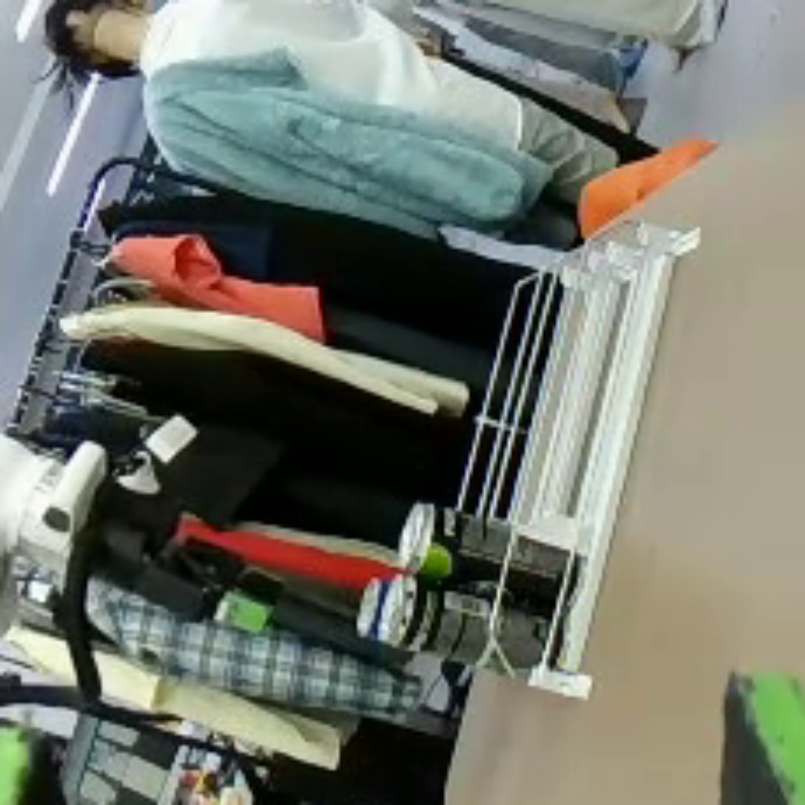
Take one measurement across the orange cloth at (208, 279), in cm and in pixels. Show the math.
Real size ≈ 35.1 cm
Edges: (123, 241), (324, 332)
Size in the image = √((324 - 123)² + (332 - 241)²) = 221 px
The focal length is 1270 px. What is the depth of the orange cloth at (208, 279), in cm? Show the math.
Depth = focal length × real size / size in the image = 1270 × 35.1 / 221 = 201.7 cm
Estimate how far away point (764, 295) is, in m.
0.845
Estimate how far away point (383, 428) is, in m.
2.014
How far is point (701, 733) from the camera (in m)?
0.720
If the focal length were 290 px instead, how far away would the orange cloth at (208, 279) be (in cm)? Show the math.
Depth = focal length × real size / size in the image = 290 × 35.1 / 221 = 46.1 cm
